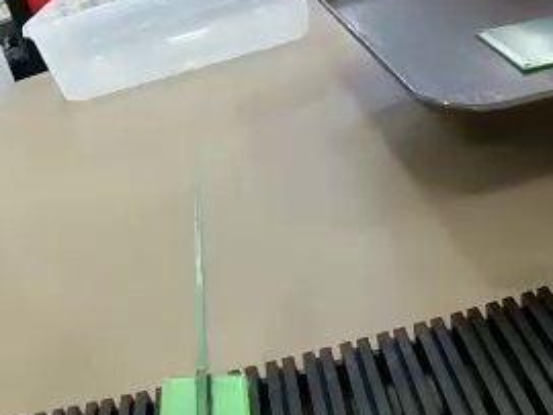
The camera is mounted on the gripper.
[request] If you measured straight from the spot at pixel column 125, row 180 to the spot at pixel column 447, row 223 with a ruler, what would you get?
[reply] Somewhere around 273 mm.
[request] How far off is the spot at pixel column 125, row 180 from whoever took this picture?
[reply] The spot at pixel column 125, row 180 sits about 571 mm away.
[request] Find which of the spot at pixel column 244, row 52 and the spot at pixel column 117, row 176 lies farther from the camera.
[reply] It's the spot at pixel column 244, row 52.
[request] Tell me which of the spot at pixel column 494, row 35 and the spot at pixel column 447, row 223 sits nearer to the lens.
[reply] The spot at pixel column 447, row 223, it seems.
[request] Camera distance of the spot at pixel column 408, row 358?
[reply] It's 291 mm away.
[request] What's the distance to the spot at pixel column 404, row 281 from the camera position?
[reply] 363 mm or so.
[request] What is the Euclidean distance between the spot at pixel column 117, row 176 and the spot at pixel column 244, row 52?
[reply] About 279 mm apart.
